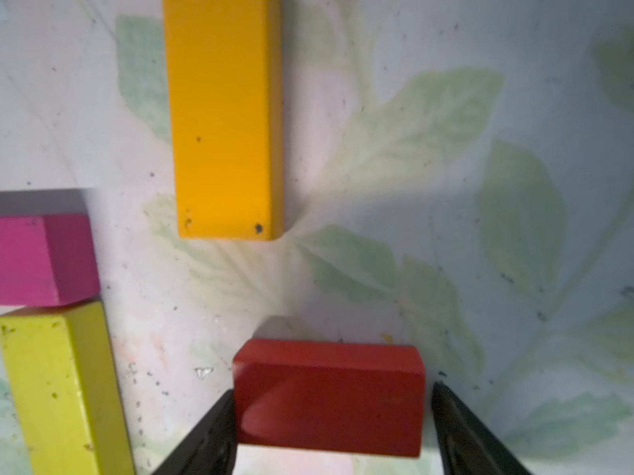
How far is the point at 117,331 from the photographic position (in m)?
0.105

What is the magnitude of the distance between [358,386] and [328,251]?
40mm

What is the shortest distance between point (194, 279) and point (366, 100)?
8.2 centimetres

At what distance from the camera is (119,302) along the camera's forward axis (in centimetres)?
10.3

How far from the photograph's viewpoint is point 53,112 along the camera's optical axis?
9.7 cm

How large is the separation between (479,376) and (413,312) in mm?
31

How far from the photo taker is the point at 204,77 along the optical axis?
73mm

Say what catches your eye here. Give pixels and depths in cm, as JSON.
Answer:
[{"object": "red block", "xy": [330, 396], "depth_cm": 8.2}]

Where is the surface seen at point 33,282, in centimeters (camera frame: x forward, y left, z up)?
(9.0, 9.3, -1.4)

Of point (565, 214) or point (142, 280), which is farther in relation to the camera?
point (142, 280)

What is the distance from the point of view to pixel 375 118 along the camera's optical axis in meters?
0.083

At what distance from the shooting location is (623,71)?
0.072 meters

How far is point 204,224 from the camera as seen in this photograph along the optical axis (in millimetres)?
79

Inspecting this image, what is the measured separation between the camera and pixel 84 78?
0.094 metres

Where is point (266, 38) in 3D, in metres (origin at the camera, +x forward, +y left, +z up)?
(0.070, 0.013, 0.048)

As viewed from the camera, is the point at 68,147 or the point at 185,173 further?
the point at 68,147

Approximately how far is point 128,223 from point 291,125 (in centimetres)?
6.7
